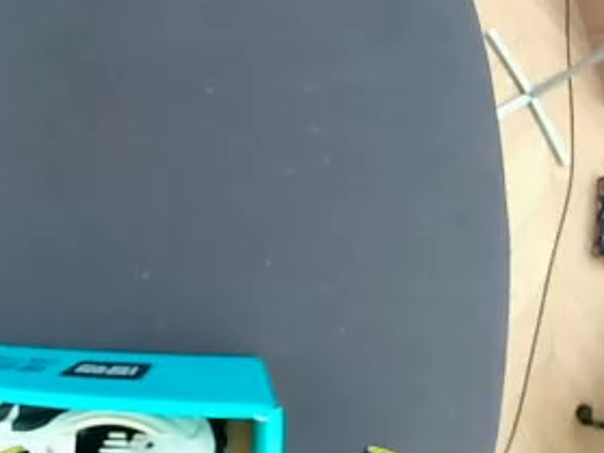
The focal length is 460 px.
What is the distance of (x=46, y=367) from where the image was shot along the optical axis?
26.6cm

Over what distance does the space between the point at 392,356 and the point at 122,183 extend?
0.271m

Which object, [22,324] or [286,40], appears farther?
[286,40]

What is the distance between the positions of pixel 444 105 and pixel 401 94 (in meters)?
0.044

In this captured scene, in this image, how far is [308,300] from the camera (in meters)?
0.372

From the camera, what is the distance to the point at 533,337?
1210 millimetres

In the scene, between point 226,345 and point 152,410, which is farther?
point 226,345

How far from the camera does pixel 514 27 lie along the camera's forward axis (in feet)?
4.258

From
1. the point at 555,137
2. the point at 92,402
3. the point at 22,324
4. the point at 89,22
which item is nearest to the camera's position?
the point at 92,402

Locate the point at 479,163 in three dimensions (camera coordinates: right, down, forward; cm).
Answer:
(17.0, -6.1, 41.0)

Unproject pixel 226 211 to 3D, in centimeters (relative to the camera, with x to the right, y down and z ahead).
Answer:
(-6.1, -1.2, 36.9)

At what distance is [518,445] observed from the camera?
1179 millimetres

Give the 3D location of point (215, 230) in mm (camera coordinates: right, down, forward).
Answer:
(-70, 3, 366)

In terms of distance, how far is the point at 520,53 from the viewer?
1.288m

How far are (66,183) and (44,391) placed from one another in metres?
0.200

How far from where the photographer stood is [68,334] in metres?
0.338

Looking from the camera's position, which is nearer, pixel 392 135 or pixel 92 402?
pixel 92 402

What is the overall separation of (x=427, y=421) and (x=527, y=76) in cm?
126.8

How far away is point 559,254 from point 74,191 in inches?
52.50

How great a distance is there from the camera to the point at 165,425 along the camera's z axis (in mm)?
259

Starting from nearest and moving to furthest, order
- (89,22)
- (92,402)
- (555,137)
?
(92,402), (89,22), (555,137)

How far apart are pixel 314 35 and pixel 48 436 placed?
39.1cm

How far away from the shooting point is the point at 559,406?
121.3 centimetres
